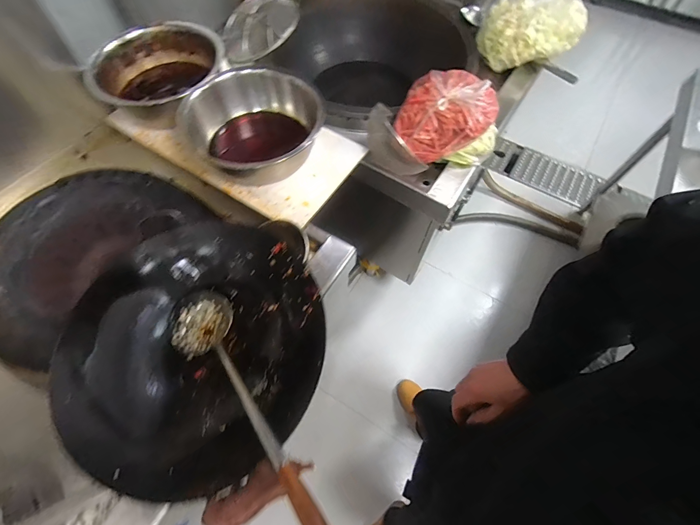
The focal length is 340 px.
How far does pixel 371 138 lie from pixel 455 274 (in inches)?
36.56

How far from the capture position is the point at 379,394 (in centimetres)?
148.0

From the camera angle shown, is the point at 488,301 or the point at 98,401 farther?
the point at 488,301

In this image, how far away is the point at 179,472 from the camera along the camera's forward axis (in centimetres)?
52.7

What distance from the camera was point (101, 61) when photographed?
0.92 meters

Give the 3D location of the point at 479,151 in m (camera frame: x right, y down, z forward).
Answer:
(0.375, -0.321, 0.982)

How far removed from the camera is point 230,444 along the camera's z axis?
56.7cm

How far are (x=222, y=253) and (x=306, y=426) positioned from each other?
0.97m

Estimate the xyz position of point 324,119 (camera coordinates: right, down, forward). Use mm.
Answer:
(-71, -405, 964)

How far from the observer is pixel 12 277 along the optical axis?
70.4 cm

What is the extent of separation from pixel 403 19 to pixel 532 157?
115.0 cm

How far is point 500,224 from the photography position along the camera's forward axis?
178.3 centimetres

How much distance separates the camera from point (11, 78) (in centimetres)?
111.6

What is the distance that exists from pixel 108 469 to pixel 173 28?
1.14 m

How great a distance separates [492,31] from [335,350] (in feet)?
4.43

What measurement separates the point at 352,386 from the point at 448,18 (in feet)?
5.04

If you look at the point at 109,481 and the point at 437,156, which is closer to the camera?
the point at 109,481

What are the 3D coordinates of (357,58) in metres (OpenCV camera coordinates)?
(0.033, -0.910, 1.512)

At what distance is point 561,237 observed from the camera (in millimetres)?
1790

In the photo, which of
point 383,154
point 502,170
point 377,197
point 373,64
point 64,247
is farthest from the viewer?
point 502,170

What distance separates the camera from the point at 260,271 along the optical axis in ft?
2.33

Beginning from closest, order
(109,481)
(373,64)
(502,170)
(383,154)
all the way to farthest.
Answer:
1. (109,481)
2. (383,154)
3. (373,64)
4. (502,170)
